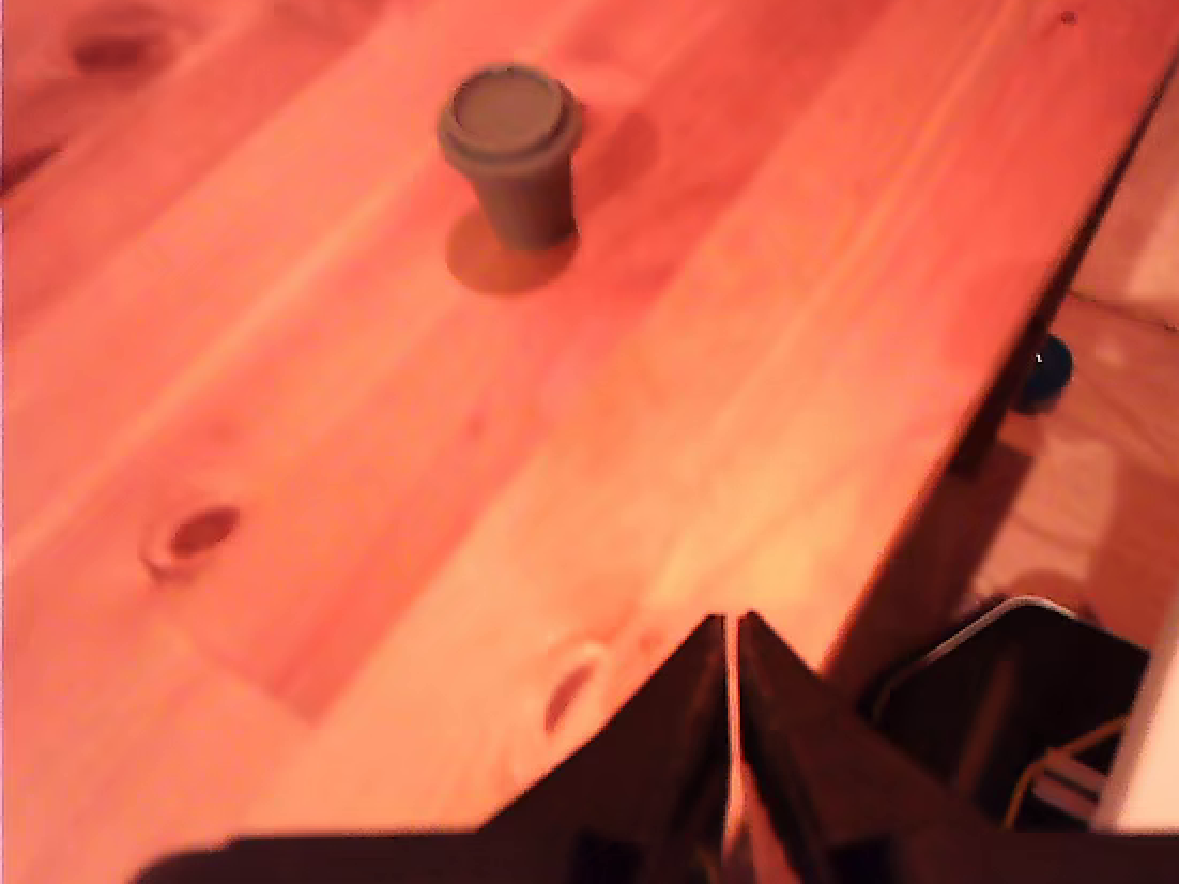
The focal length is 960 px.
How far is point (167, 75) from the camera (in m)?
0.309
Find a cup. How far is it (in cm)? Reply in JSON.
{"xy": [510, 127], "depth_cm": 23.8}
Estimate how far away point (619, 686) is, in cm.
21.1
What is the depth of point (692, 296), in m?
0.263
